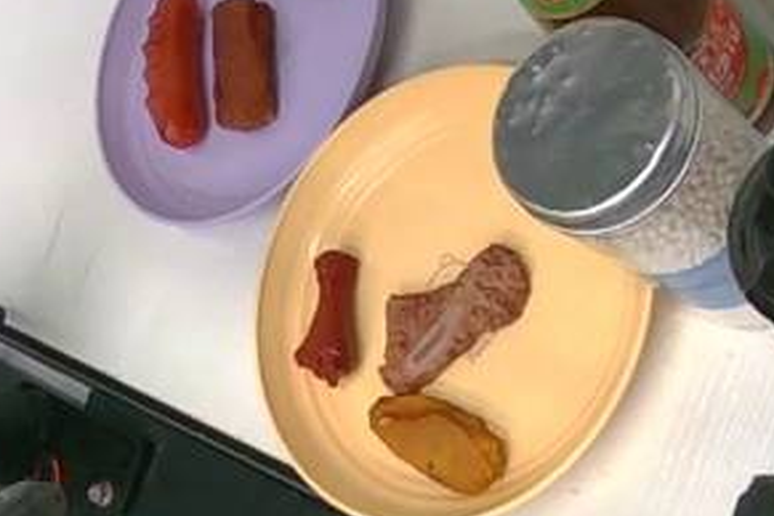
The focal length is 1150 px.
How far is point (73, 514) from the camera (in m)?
0.629
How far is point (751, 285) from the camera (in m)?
0.312
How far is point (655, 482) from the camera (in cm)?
43.7
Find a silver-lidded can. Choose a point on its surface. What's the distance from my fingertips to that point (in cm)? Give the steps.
Where the fingertips would meet: pixel (396, 501), depth: about 14.9 cm
Silver-lidded can: pixel (626, 152), depth: about 30.0 cm
Ahead = object depth - fingertip depth = 30.0 - 14.9 = 15.1 cm
Right of the fingertips: about 5.9 cm
Down from the fingertips: about -7.3 cm
Straight-line distance = sqrt(ahead^2 + right^2 + down^2) = sqrt(15.1^2 + 5.9^2 + (-7.3)^2) = 17.8 cm
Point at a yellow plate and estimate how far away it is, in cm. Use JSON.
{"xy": [400, 200], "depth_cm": 52.6}
